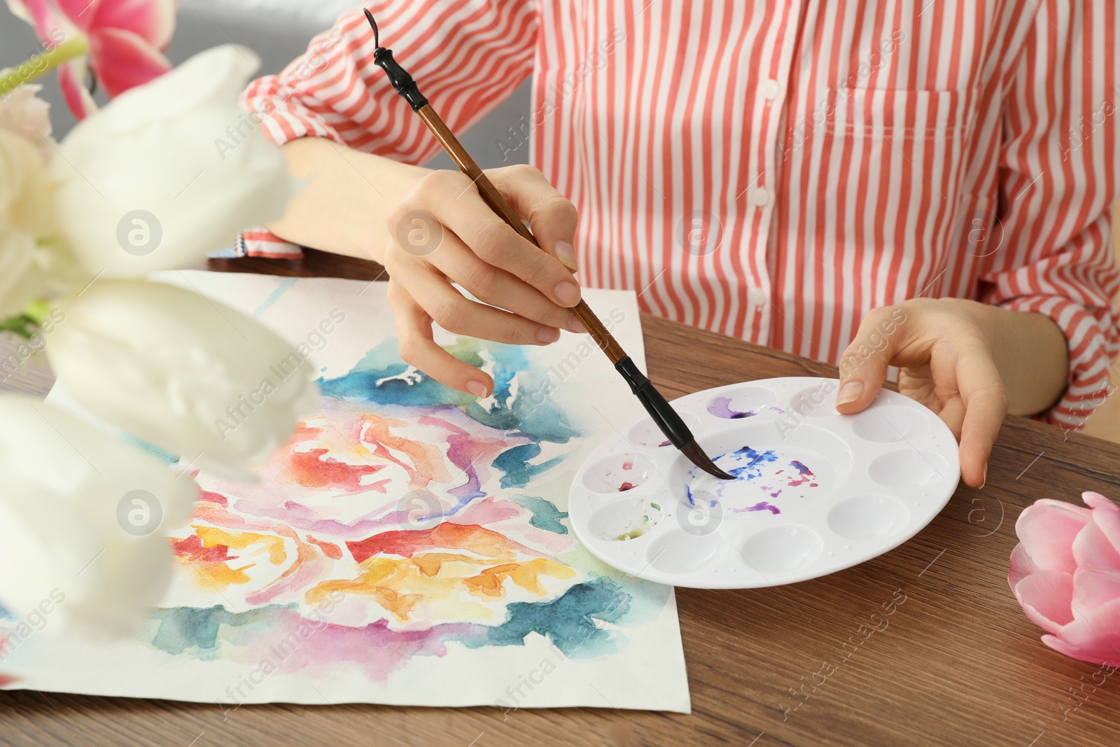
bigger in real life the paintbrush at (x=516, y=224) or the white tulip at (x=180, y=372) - The paintbrush
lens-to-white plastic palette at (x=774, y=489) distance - 516 mm
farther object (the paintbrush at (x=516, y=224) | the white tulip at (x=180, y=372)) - The paintbrush
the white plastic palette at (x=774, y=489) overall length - 167 mm
